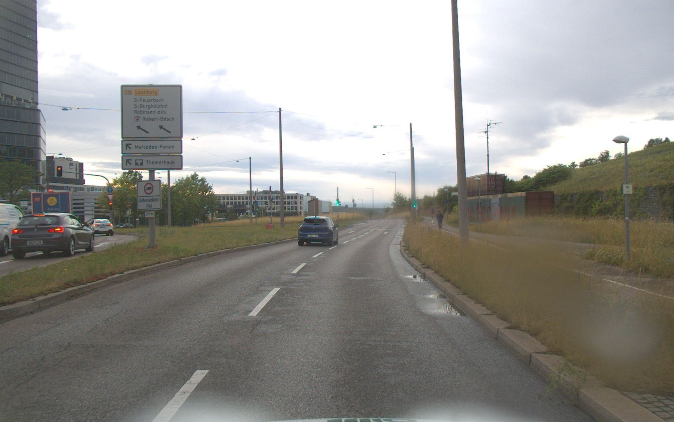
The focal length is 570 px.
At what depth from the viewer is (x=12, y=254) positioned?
855 cm

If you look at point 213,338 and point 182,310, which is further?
point 182,310

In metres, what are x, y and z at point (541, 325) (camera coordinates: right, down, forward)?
(2.31, 1.31, 6.60)

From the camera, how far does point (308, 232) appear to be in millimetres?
27522

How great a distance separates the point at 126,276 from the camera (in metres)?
12.4

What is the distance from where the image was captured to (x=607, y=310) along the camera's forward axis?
6119 mm

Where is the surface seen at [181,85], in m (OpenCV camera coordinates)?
(-5.67, -4.08, 19.95)

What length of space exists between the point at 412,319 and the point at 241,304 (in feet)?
9.18

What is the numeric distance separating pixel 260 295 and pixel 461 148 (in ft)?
48.3

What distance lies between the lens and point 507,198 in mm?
55700

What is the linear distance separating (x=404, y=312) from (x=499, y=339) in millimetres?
1948

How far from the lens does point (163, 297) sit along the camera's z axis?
9638 mm

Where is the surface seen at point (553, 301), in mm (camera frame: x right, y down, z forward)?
(2610, 1112, 7014)

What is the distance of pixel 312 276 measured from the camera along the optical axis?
42.3 ft

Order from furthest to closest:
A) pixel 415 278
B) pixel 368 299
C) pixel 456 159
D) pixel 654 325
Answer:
pixel 456 159
pixel 415 278
pixel 368 299
pixel 654 325

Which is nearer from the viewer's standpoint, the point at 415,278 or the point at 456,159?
the point at 415,278

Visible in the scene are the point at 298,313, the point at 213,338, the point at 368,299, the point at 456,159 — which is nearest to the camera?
the point at 213,338

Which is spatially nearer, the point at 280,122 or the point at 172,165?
the point at 172,165

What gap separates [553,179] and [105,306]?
58733 millimetres

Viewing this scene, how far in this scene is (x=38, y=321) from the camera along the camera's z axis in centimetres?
745

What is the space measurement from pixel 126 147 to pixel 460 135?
12.7 metres

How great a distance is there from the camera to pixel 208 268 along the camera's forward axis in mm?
14626

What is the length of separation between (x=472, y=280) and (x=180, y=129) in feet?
43.2
